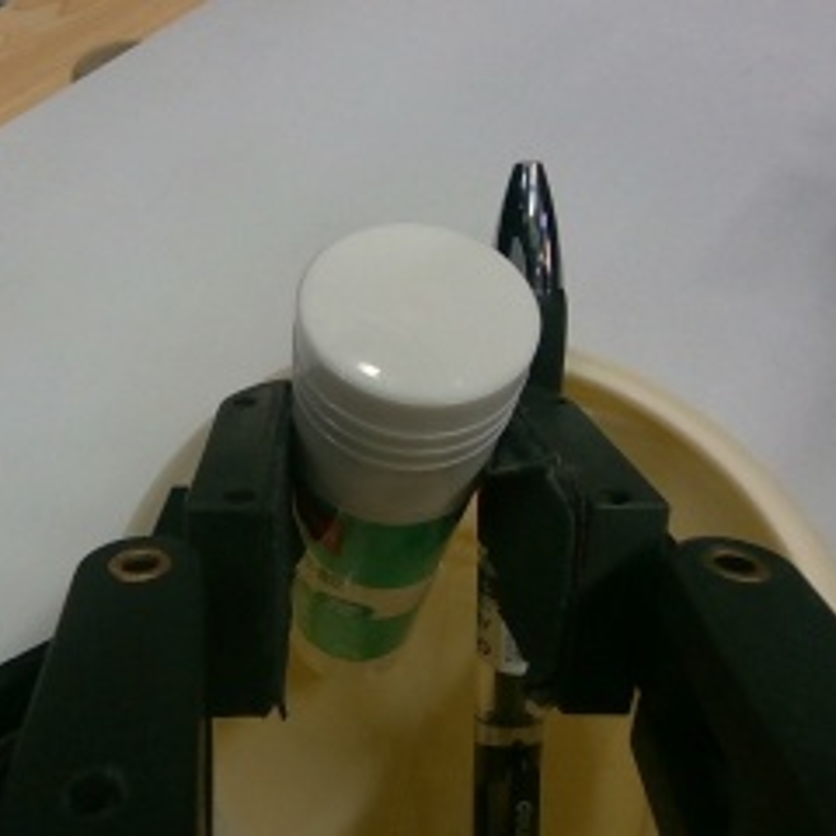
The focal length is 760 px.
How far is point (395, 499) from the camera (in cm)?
8.7
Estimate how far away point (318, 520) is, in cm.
9.7
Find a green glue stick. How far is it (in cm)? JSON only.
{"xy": [416, 311], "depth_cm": 7.8}
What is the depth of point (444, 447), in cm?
7.9
